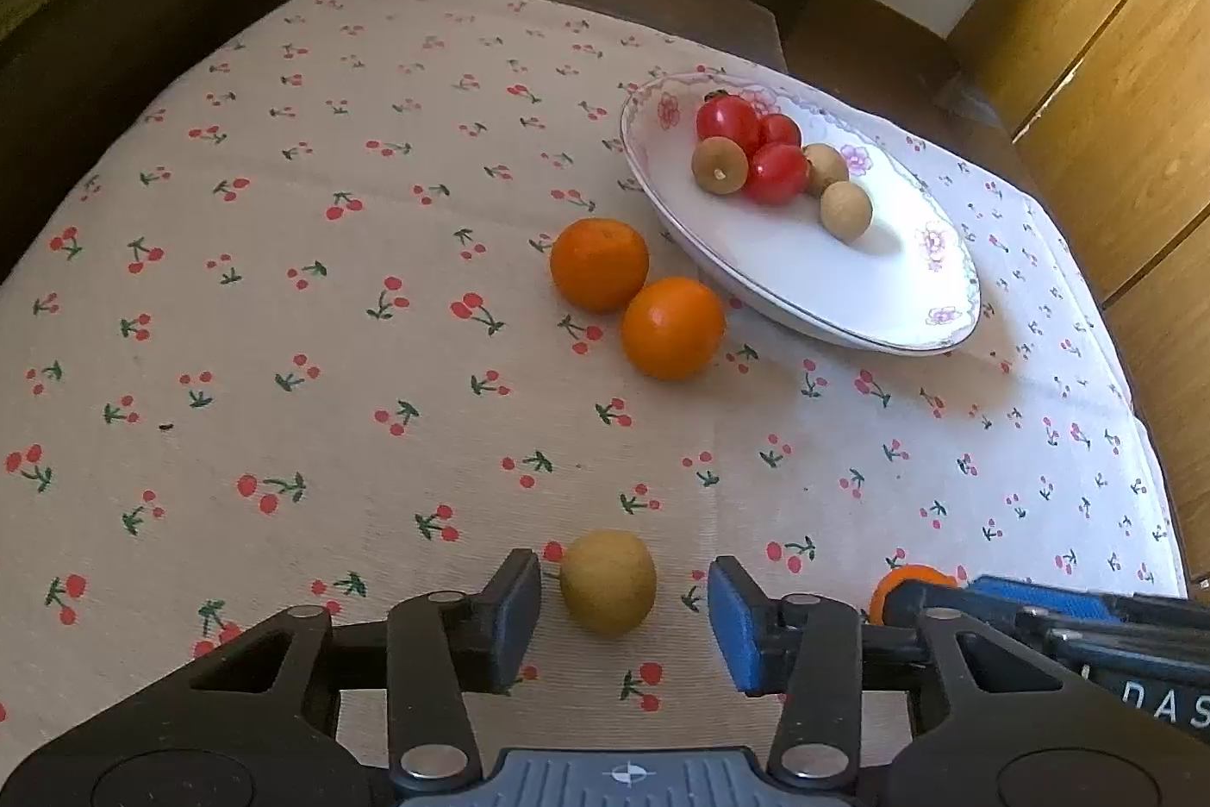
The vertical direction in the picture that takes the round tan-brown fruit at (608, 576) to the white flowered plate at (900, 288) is up.
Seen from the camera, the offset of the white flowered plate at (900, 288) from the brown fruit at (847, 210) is 3 cm right, 3 cm down and 1 cm forward.
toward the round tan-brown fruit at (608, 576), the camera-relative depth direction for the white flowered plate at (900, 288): closer
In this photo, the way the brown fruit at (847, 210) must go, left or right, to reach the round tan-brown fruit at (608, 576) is left.
